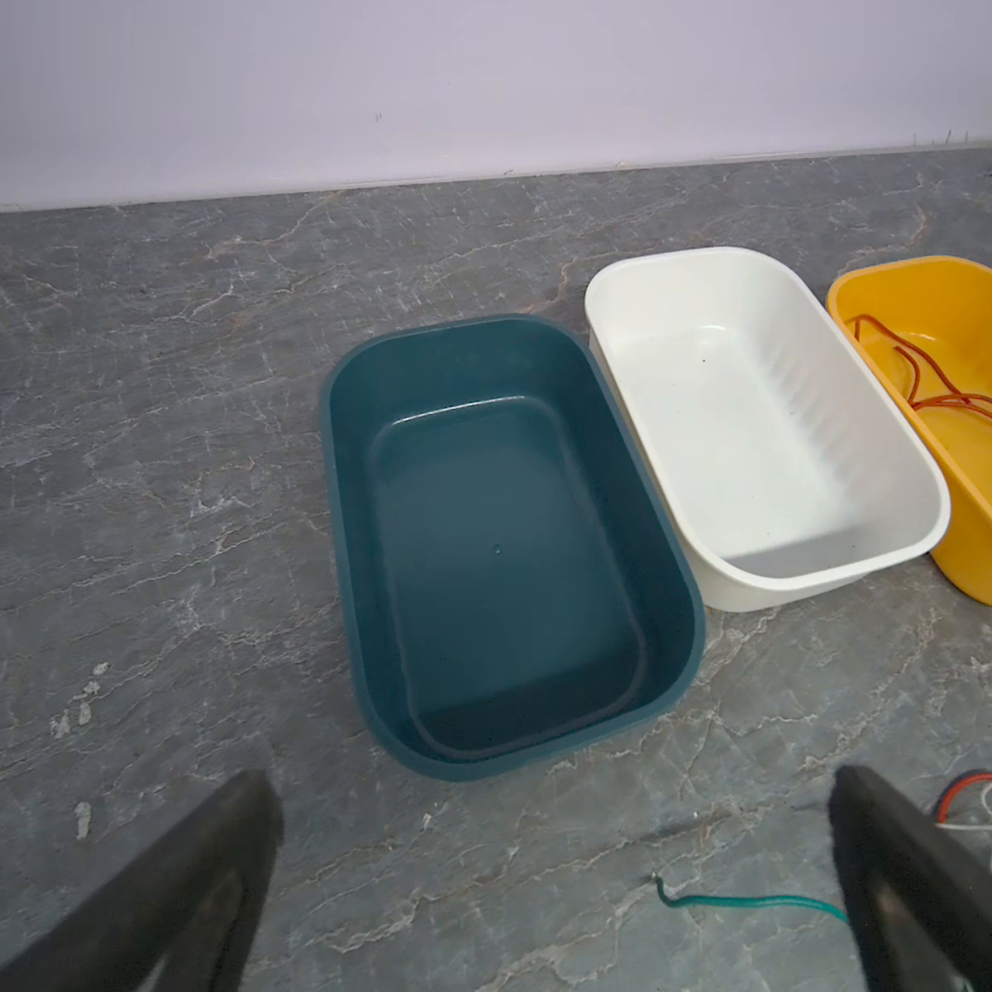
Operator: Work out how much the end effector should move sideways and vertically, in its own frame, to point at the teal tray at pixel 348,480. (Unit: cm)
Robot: 10.5 centimetres left; 4.9 centimetres down
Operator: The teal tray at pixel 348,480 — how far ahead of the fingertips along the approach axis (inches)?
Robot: 8.8 inches
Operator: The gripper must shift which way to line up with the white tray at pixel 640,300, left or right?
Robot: right
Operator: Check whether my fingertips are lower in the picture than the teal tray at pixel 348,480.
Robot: yes
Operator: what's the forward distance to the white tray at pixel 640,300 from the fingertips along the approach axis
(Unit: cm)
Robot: 37.3 centimetres
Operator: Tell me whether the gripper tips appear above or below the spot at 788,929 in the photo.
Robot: above
